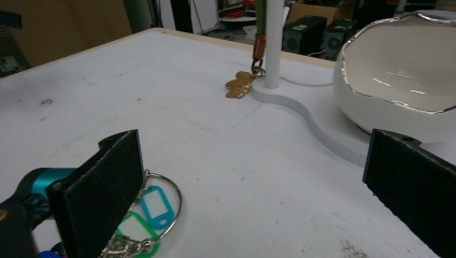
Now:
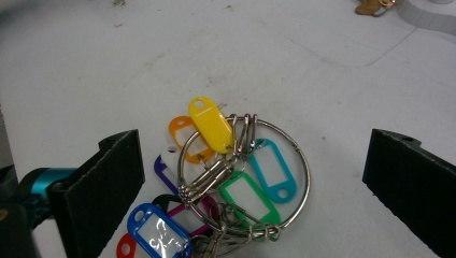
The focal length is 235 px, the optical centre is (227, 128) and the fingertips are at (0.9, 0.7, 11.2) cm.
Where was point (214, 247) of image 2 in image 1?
out of view
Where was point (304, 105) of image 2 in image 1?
[186, 159]
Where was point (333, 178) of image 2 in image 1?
[202, 204]
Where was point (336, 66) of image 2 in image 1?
[210, 131]
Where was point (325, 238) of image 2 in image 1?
[192, 246]
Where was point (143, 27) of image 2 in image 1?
[65, 118]
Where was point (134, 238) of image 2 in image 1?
out of view
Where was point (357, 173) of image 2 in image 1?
[218, 198]
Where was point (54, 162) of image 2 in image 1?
out of view
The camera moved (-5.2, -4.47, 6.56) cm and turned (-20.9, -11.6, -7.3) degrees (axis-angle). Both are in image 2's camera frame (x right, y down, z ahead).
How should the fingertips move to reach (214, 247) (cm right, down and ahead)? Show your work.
In image 1: out of view, so can't triangulate
Estimated depth ≈ 13.3 cm
Right of the camera = (x − centre x) × depth / focal length = (214 − 227) × 13.3 / 235 = -0.7 cm
Down from the camera = (y − centre y) × depth / focal length = (247 − 128) × 13.3 / 235 = 6.7 cm
From the fingertips = (right, down, depth) − fingertips = (-0.7, 6.7, 13.3) − (0.9, 0.7, 11.2) = (-1.6, 6.0, 2.1) cm
Between the fingers? no
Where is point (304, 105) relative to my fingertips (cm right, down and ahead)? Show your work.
In image 1: (186, 159)
Lens distortion: small
Corrected for the turn = (186, 159) rotated by (20.9, 11.6, 7.3) degrees = (236, 70)
Disparity in x = 236 − 304 = -68 px
Pixels from centre = 236 − 227 = 9 px
Depth = (focal length × move right − pixels from centre × move ahead) / disparity = (235 × (-5.2) − 9 × 6.56) / (-68) = (-1222 − 59.04) / (-68) = -1281.04 / (-68) = 18.8 cm
Right of the camera = (x − centre x) × depth / focal length = (304 − 227) × 18.8 / 235 = 6.2 cm
Down from the camera = (y − centre y) × depth / focal length = (105 − 128) × 18.8 / 235 = -1.8 cm
From the fingertips = (right, down, depth) − fingertips = (6.2, -1.8, 18.8) − (0.9, 0.7, 11.2) = (5.3, -2.5, 7.6) cm
Between the fingers? no
